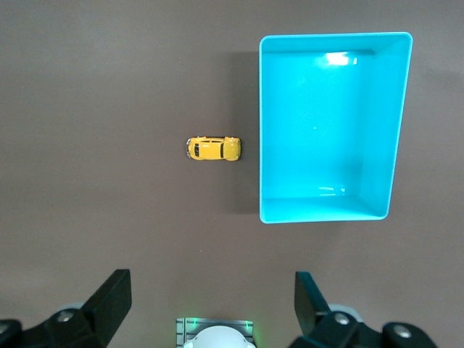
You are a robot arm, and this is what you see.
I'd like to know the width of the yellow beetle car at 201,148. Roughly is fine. around 5 centimeters
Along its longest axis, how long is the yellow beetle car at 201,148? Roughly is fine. around 11 centimeters
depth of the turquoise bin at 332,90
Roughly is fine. around 55 centimeters
